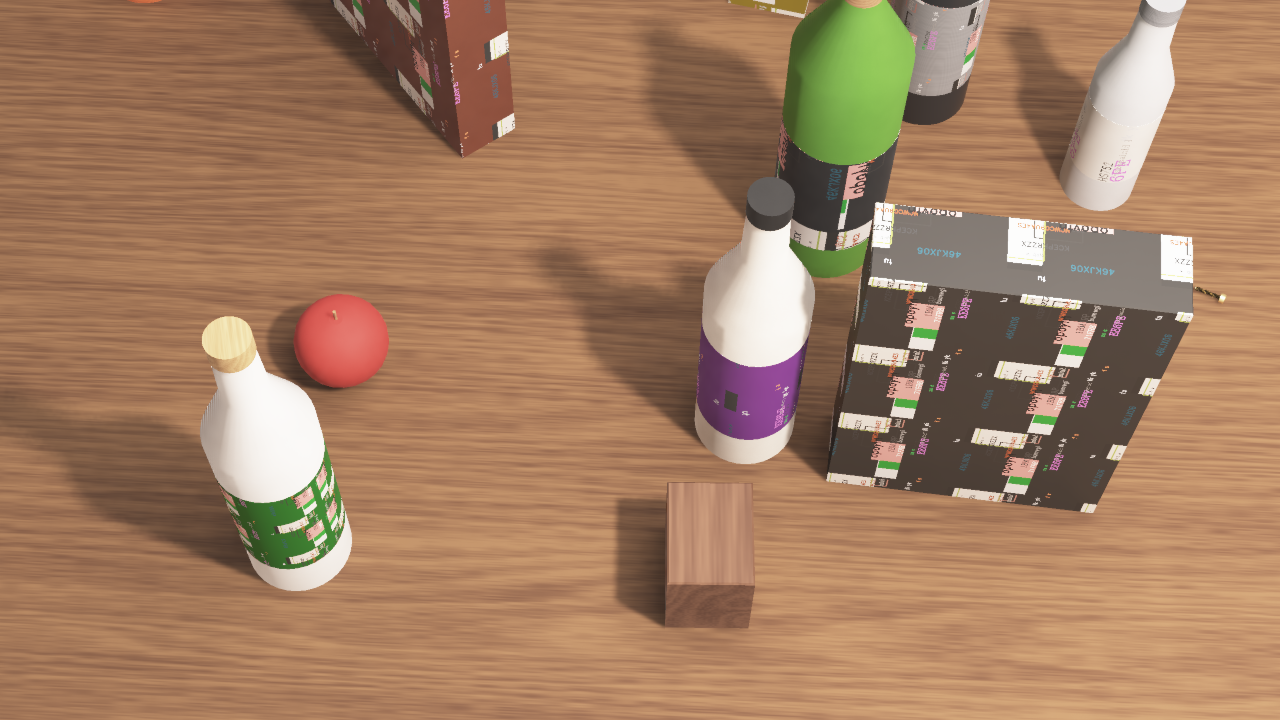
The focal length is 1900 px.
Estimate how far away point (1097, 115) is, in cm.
146.7
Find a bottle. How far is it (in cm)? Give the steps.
Location: (1122, 110)
Edge pixels: (1089, 88), (1162, 113)
Size in the image = √((1162 − 1089)² + (113 − 88)²) = 77 px
True size ≈ 5.8 cm
Distance = focal length × true size / size in the image = 1900 × 5.8 / 77 = 143.1 cm
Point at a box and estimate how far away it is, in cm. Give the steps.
Location: (1003, 354)
Edge pixels: (847, 340), (1161, 377)
Size in the image = √((1161 − 847)² + (377 − 340)²) = 316 px
True size ≈ 20.5 cm
Distance = focal length × true size / size in the image = 1900 × 20.5 / 316 = 123.3 cm
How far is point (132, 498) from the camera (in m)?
1.422
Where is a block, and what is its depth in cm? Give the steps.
Location: (709, 555)
Edge pixels: (709, 482), (709, 627)
Size in the image = 627 − 482 = 145 px
True size ≈ 10.7 cm
Distance = focal length × true size / size in the image = 1900 × 10.7 / 145 = 140.2 cm
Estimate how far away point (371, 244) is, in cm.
153.5
